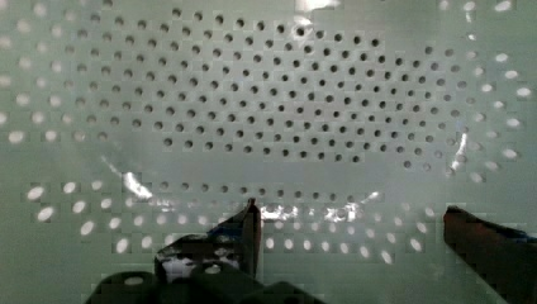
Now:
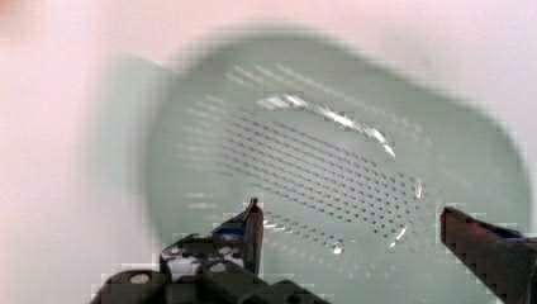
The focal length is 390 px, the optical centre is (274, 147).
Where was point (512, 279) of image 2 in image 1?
on the gripper
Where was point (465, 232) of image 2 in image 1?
on the gripper
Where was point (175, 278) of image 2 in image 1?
on the gripper
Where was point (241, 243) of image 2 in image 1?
on the gripper
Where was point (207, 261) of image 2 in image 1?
on the gripper
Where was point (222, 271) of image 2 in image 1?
on the gripper
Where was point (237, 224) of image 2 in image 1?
on the gripper
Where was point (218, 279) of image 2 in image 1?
on the gripper
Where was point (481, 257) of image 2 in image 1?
on the gripper
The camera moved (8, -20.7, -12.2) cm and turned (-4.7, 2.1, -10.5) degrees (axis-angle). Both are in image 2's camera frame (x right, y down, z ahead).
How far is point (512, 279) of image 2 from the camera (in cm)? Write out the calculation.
Same point in image 1: it moves with the camera, so can't triangulate
Estimated depth ≈ 12.2 cm
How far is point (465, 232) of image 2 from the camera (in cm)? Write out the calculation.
Same point in image 1: it moves with the camera, so can't triangulate
Estimated depth ≈ 15.2 cm
